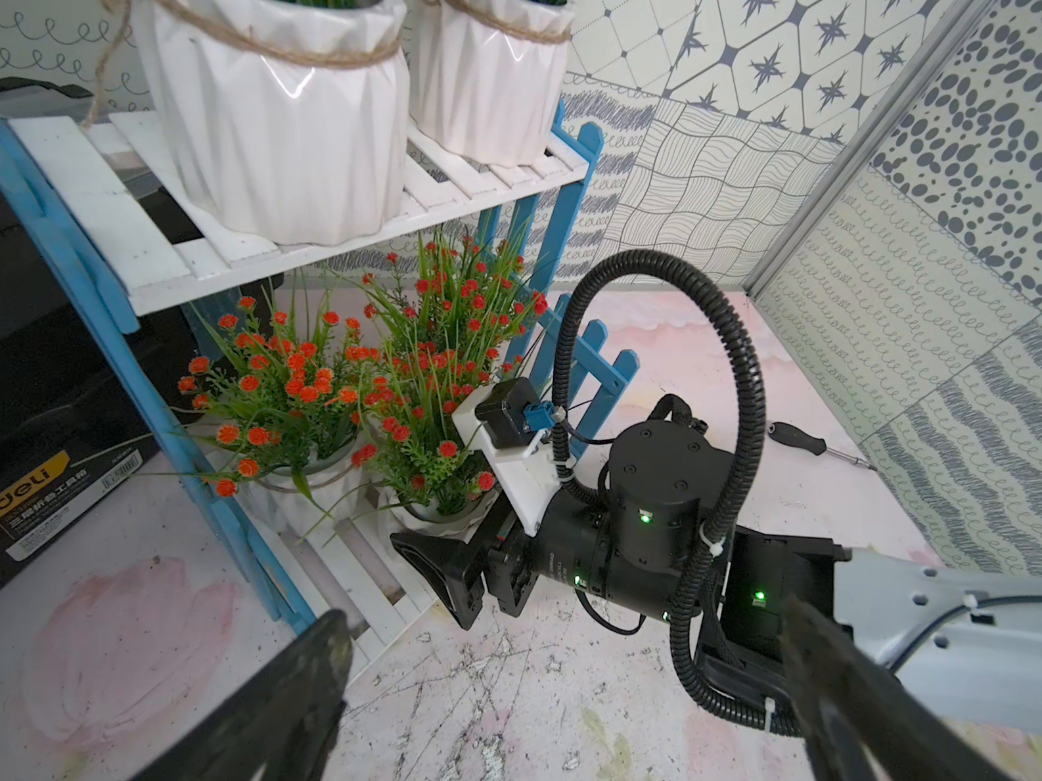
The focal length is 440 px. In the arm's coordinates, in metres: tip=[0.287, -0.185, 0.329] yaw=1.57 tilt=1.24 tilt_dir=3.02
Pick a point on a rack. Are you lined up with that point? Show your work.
Rack: pixel (117, 224)
Where the gripper would land if it went straight down: (430, 768)
Offset right in the image ~ -0.162 m
Offset up in the image ~ 0.121 m
Image right, in the arm's axes = (cos(yaw), sin(yaw)) = (cos(1.57), sin(1.57)) = (0.001, 1.000)
Image up, in the arm's axes = (-sin(yaw), cos(yaw)) = (-1.000, 0.001)
Move = offset right * image right + offset up * image up = -0.162 * (0.001, 1.000) + 0.121 * (-1.000, 0.001) = (-0.121, -0.162) m
Goal = tip + move = (0.287, -0.185) + (-0.121, -0.162) = (0.166, -0.347) m
Length of the move = sqrt((-0.121)**2 + (-0.162)**2) = 0.202 m
Lined up (within 0.02 m)? 0.202 >= 0.02, so no
